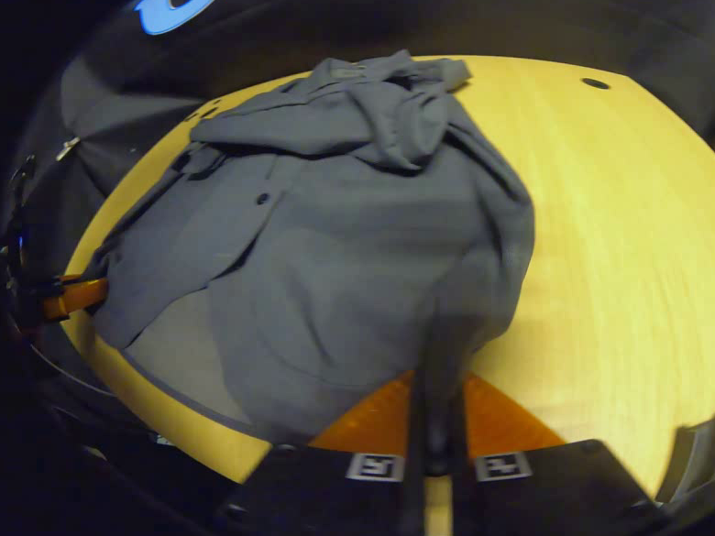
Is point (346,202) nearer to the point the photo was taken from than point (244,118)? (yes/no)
Yes.
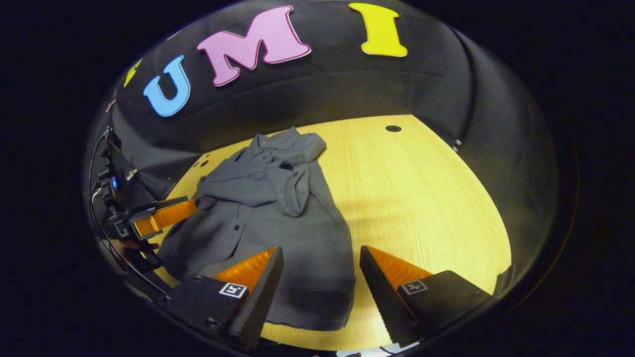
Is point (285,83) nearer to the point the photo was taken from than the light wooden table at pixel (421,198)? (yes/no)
No.
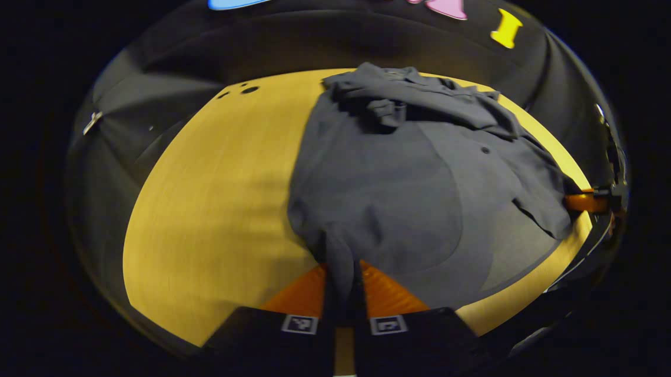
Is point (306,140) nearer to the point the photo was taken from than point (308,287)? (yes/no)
No.
